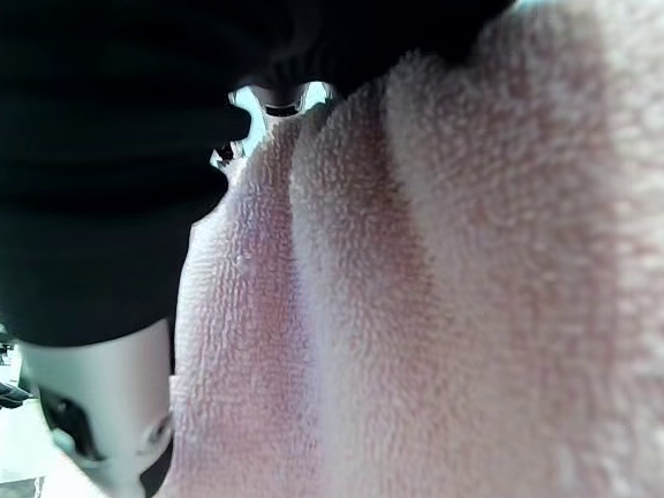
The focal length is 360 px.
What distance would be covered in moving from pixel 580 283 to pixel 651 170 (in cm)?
2.2

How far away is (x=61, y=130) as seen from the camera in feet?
0.182

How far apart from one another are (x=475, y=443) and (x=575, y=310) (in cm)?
3.2

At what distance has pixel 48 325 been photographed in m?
0.069

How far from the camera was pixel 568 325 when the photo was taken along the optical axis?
0.066m

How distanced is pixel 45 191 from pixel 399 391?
79 millimetres

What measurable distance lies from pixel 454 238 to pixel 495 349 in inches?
0.97

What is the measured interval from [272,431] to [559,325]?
0.074 meters

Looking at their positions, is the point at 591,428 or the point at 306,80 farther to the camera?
the point at 306,80

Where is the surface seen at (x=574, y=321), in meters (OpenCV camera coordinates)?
(0.043, 0.013, 0.065)

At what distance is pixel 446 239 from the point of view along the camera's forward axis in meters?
0.083

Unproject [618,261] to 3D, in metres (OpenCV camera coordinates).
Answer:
(0.048, 0.002, 0.063)

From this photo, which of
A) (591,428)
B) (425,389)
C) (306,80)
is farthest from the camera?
(306,80)

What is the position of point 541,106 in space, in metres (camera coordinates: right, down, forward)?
(0.041, -0.028, 0.076)

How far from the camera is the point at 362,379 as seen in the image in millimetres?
88

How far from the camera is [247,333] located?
0.100 meters

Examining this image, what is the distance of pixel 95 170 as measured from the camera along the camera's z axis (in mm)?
60

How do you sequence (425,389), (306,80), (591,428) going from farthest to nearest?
1. (306,80)
2. (425,389)
3. (591,428)

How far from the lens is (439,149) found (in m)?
0.086

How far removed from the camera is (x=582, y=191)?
6.9cm

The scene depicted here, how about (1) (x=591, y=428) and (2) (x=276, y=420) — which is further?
(2) (x=276, y=420)

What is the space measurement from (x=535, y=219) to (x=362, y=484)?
7.0 cm

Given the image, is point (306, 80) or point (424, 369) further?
point (306, 80)
